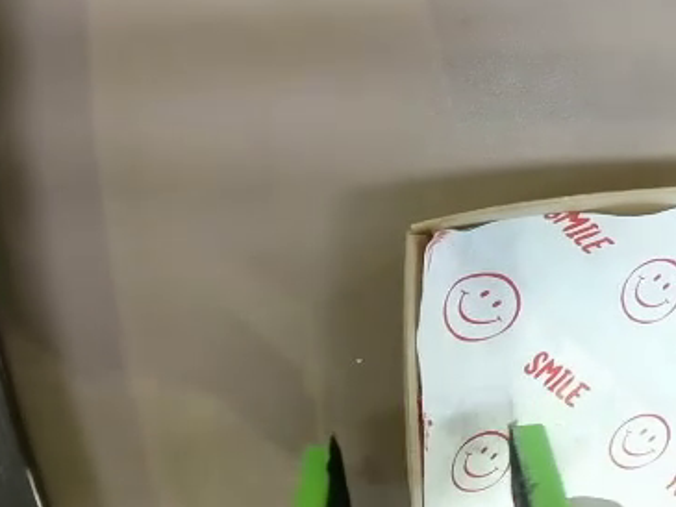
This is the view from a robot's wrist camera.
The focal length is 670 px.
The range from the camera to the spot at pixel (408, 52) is 14.1 cm.
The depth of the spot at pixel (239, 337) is 15.9 cm.
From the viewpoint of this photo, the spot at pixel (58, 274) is 15.6 cm away.
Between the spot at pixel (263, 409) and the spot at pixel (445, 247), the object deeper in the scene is the spot at pixel (263, 409).
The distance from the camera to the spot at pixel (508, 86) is 14.2 cm.
